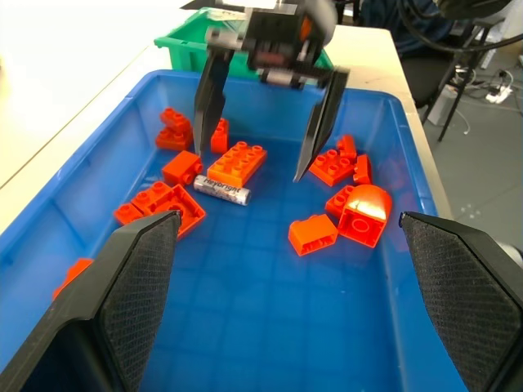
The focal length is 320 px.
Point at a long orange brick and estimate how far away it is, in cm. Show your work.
Pixel: (238, 162)
Endpoints: (224, 153), (251, 176)
Size in the image = sqrt((251 - 224)^2 + (176 - 153)^2) = 35 px
Actual size: about 3.0 cm
Depth = focal length * actual size / size in the image = 320 * 3.0 / 35 = 27.4 cm
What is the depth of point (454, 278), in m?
0.073
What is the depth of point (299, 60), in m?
0.215
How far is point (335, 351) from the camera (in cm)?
17.9
